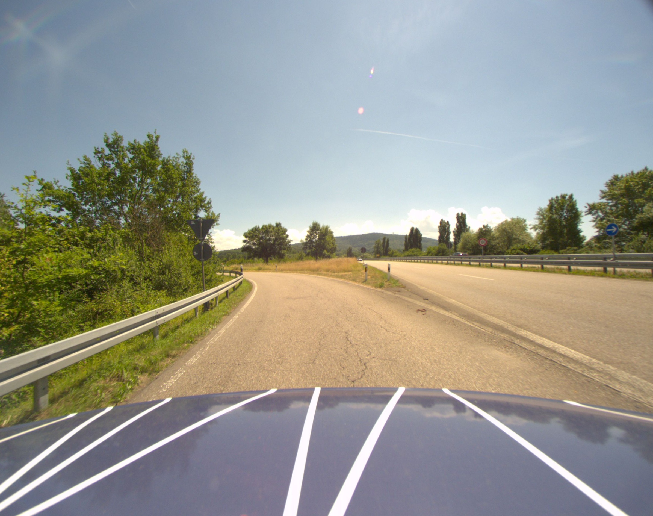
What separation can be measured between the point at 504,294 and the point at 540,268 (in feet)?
40.6

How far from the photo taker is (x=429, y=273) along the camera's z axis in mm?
19628

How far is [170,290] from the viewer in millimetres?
9669

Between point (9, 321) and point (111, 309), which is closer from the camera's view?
point (9, 321)

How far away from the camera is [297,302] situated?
31.0 ft

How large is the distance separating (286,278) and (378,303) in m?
13.6

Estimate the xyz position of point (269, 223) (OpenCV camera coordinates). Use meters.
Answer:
(-13.72, -8.08, 58.49)

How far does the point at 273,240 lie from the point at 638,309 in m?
51.9

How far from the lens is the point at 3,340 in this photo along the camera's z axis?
166 inches

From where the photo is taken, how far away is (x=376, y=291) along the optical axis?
36.3 ft

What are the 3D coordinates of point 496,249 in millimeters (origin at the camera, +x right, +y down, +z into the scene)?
(41108, -2005, 62402)

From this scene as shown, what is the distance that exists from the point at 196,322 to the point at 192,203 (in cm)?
1178

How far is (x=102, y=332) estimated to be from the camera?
5.87 metres

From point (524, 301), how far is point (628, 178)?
4234 centimetres

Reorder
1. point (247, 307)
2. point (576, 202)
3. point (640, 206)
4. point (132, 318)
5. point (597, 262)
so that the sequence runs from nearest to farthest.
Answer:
point (132, 318)
point (247, 307)
point (597, 262)
point (640, 206)
point (576, 202)

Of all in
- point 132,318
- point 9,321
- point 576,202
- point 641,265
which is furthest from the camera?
point 576,202

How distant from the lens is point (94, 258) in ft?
28.2

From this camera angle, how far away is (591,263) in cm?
1287

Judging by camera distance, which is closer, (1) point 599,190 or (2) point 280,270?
(2) point 280,270

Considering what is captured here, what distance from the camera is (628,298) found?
7477 millimetres

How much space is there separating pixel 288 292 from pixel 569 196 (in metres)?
56.0

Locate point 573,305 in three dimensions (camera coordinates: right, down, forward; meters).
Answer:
(6.72, 1.29, 7.03)
